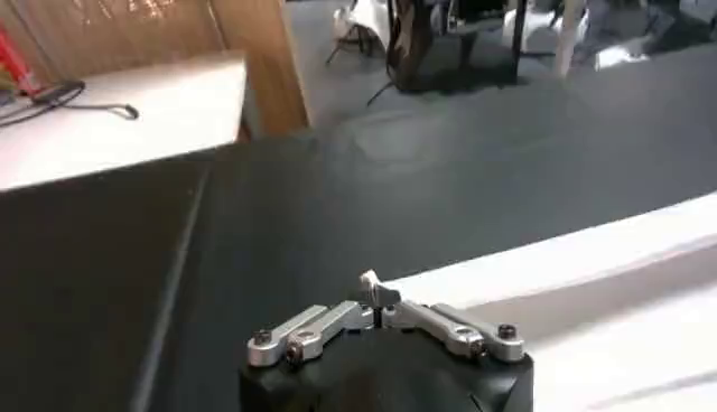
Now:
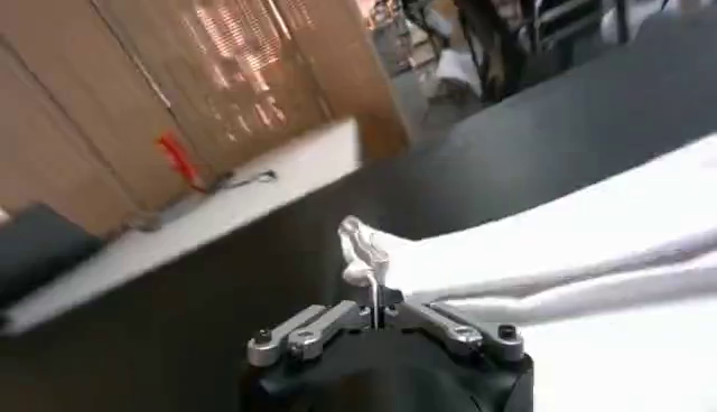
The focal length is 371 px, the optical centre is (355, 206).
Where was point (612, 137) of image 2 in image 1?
[465, 193]
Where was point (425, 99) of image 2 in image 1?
[334, 38]
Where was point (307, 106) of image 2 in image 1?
[193, 27]
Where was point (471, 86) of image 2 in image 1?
[380, 40]
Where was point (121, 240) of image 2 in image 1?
out of view
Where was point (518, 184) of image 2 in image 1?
[377, 220]
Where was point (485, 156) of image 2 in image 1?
[358, 173]
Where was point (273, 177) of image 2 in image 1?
[134, 114]
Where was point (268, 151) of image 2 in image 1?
[136, 68]
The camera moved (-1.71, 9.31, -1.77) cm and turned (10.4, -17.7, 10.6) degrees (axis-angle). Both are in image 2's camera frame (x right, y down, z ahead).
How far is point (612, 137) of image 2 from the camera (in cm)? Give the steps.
Match in image 1: (465, 193)
Lens distortion: small
With the camera's turn undone = (465, 193) rotated by (-10.4, 17.7, -10.6) degrees = (609, 229)
Shift in y = 229 - 137 = 92 px
Pixels from centre = 229 - 206 = 23 px
Depth = (focal length · move down - pixels from centre · move ahead) / shift = (371 · 9.31 - 23 · (-1.77)) / 92 = (3454.01 - (-40.71)) / 92 = 3494.72 / 92 = 38.0 cm
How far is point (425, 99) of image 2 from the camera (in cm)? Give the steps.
Match in image 1: (334, 38)
Lens distortion: small
With the camera's turn undone = (334, 38) rotated by (-10.4, 17.7, -10.6) degrees = (424, 107)
Shift in y = 107 - 99 = 8 px, too small to triangulate
Depth by eye ≈ 411.2 cm
